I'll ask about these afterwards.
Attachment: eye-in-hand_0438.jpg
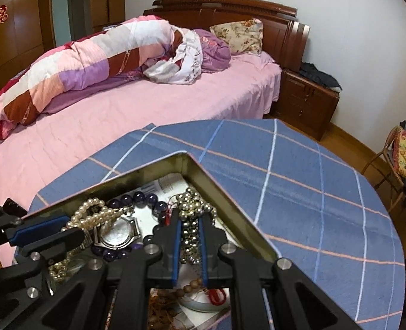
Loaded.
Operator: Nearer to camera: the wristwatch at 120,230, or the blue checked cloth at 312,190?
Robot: the wristwatch
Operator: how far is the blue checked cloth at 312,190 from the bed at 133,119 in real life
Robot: 534 mm
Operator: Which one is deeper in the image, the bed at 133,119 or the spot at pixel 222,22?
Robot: the spot at pixel 222,22
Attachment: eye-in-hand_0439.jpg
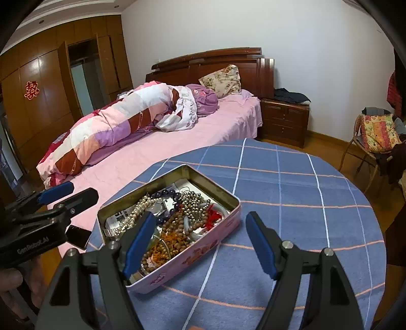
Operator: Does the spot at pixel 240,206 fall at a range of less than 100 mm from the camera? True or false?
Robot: false
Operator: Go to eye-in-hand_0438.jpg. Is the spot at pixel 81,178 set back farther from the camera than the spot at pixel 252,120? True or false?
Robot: false
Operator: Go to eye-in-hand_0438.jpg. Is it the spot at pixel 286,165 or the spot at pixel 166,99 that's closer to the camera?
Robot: the spot at pixel 286,165
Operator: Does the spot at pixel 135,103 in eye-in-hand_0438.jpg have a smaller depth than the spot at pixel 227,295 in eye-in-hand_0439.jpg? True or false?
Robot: false
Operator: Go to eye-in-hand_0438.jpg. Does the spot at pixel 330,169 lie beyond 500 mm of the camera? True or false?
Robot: false
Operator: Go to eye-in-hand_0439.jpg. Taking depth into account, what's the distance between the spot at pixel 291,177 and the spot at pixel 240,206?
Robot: 167 mm
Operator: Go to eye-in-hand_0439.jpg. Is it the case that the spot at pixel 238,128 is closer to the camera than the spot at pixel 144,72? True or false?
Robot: true
